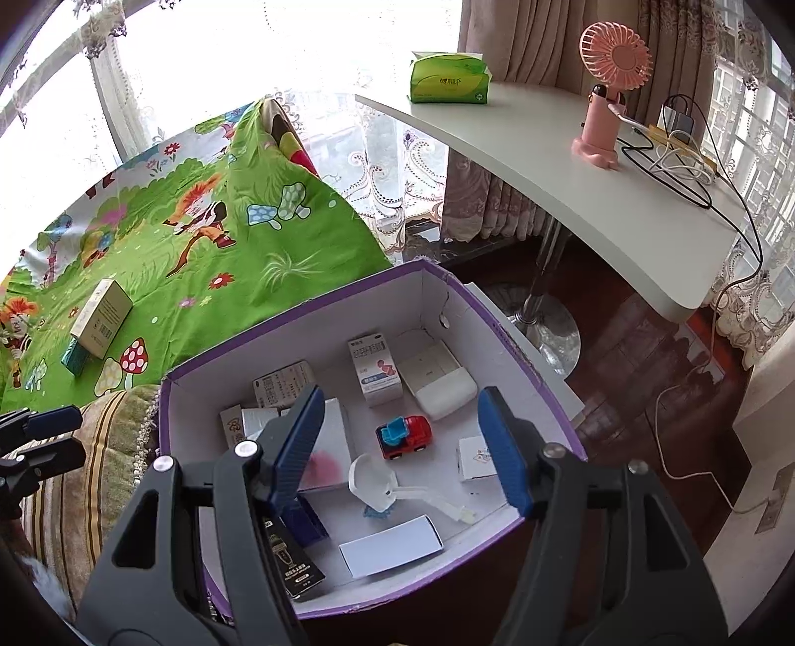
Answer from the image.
- Would you say the white medicine carton is wider than 7 centimeters? (yes/no)
- No.
- Which sits closer to the camera, the white pouch or the green tissue pack, in this frame? Reply in plain English.
- It looks like the white pouch is nearer.
- Please compare the white scoop and the white medicine carton and say which is nearer to the camera. Reply in plain English.
- That would be the white scoop.
- Can you estimate how long the white medicine carton is? A rough figure will do. Reply in plain English.
- Approximately 7 centimeters.
- What depth would a depth sensor at the camera report for the box? A rough figure will do. Reply in plain English.
- The depth is 26 centimeters.
